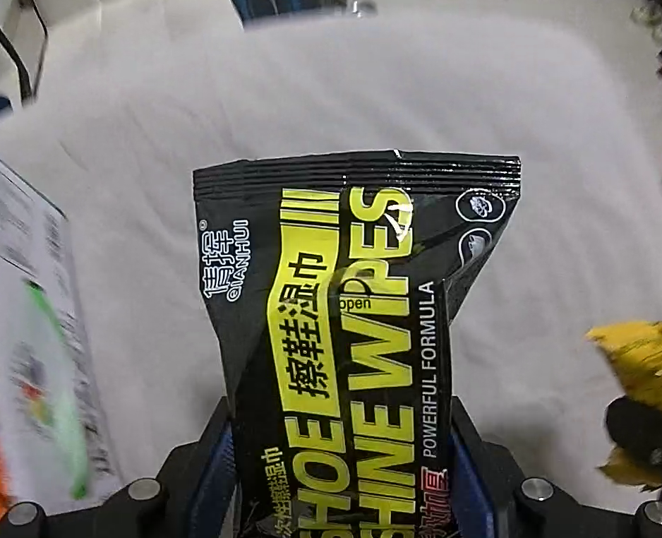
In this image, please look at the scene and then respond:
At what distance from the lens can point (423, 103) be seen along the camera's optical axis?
0.280 meters

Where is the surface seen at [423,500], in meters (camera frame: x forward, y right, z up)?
(0.093, 0.023, -0.056)

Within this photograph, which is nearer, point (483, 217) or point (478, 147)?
point (483, 217)

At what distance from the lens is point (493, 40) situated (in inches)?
12.04

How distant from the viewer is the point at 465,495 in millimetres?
81

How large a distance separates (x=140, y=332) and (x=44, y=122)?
0.181 metres

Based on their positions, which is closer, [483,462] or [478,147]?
[483,462]

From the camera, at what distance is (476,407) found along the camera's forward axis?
0.230 m

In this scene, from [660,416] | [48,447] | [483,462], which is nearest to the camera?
[483,462]

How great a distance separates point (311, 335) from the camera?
96mm

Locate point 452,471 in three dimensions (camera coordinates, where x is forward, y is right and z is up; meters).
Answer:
(0.091, 0.028, -0.047)

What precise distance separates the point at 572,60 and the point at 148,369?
41.3 cm

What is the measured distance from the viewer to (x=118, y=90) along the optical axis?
0.874 feet

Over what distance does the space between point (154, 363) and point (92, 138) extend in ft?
0.528

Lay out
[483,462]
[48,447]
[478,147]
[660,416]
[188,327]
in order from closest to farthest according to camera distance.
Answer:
[483,462]
[660,416]
[48,447]
[188,327]
[478,147]

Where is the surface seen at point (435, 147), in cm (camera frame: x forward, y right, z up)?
(27.2, 6.8, 8.0)

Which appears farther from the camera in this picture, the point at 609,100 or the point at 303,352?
the point at 609,100

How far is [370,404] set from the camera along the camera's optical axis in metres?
0.094

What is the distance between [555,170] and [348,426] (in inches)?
10.32

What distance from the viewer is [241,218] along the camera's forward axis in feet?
0.327

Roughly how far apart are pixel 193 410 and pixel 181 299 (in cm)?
6.3

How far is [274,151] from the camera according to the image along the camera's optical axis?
0.262 meters

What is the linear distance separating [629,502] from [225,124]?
37.6 cm
